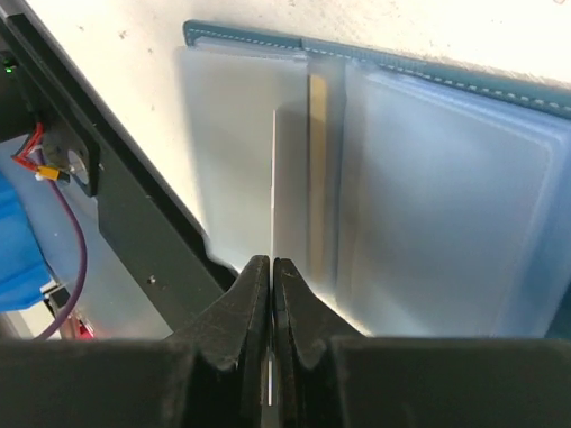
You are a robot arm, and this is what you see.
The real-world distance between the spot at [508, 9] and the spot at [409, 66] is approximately 3 cm.
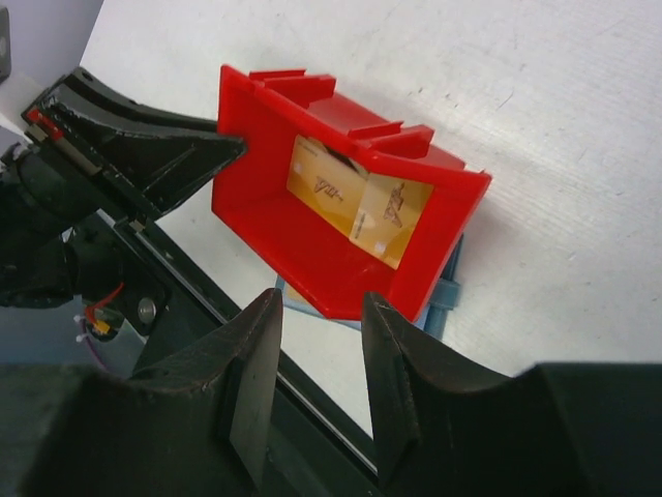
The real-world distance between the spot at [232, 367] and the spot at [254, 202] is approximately 27 cm.
